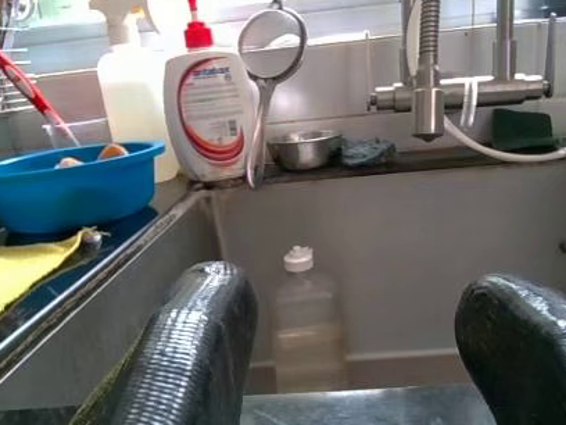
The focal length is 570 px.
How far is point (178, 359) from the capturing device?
0.066 meters

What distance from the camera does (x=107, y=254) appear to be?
0.385 metres

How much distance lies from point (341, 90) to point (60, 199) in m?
0.316

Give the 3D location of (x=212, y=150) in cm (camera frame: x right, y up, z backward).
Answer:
(-7.0, 6.2, -58.2)

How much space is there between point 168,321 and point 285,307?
48.1 cm

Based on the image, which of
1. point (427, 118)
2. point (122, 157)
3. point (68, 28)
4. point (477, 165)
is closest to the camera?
point (427, 118)

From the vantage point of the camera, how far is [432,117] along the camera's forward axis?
386 millimetres

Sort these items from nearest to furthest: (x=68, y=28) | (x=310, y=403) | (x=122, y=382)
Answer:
1. (x=122, y=382)
2. (x=310, y=403)
3. (x=68, y=28)

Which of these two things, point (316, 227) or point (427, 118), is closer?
point (427, 118)

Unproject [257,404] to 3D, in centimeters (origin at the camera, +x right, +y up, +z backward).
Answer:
(-0.9, -6.4, -18.4)

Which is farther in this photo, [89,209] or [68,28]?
[68,28]

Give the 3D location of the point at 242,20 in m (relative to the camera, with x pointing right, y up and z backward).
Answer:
(-0.042, 0.201, -0.609)

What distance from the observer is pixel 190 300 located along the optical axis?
82mm

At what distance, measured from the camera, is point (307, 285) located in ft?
1.779

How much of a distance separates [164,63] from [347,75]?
7.49 inches

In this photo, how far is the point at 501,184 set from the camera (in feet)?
1.814

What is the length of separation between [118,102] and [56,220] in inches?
7.80

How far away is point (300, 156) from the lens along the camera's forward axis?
0.577 m

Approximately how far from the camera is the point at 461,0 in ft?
1.895

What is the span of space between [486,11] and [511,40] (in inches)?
2.20

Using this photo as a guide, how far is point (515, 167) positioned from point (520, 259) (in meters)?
0.100

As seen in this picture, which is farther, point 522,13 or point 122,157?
point 522,13

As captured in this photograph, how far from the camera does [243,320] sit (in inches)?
3.71
